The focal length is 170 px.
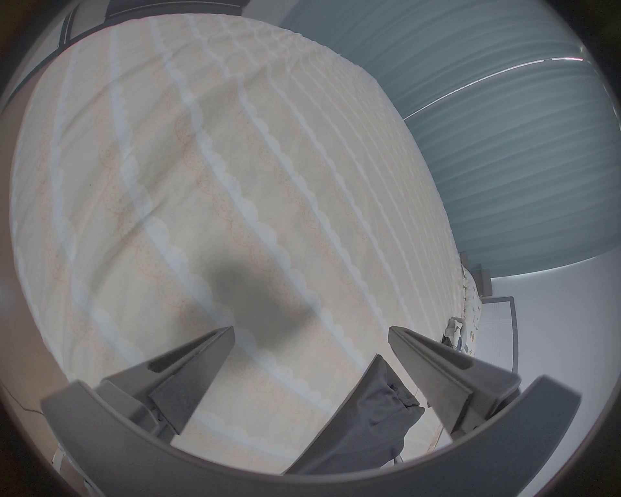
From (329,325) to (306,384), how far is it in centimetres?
7.3

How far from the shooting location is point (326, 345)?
0.18 meters

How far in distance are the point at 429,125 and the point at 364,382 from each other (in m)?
1.58

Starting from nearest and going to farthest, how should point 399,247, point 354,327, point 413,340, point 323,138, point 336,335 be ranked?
point 413,340 < point 336,335 < point 354,327 < point 323,138 < point 399,247

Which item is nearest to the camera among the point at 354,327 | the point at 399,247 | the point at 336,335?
the point at 336,335

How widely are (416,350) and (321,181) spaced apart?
0.21 m

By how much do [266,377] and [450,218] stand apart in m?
1.76

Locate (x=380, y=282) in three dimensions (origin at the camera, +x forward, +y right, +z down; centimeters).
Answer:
(26.5, 11.8, 5.7)

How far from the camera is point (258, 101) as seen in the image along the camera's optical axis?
176 millimetres

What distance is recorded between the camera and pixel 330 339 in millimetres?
184

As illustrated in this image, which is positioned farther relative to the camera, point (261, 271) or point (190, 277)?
point (261, 271)

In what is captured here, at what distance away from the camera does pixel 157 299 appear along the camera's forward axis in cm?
9.5

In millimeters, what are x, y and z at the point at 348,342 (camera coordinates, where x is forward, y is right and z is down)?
(200, 50, 122)

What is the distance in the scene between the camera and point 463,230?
121.4 centimetres

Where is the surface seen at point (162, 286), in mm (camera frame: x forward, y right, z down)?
(99, -110, 28)

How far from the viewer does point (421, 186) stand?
586mm

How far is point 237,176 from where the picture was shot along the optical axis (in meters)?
0.15

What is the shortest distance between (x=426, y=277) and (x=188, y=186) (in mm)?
558

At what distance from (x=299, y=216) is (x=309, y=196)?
3.2 cm

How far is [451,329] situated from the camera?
52.9 centimetres

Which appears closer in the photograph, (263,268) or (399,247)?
(263,268)

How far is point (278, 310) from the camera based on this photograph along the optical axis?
153mm

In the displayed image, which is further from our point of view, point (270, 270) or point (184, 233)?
point (270, 270)
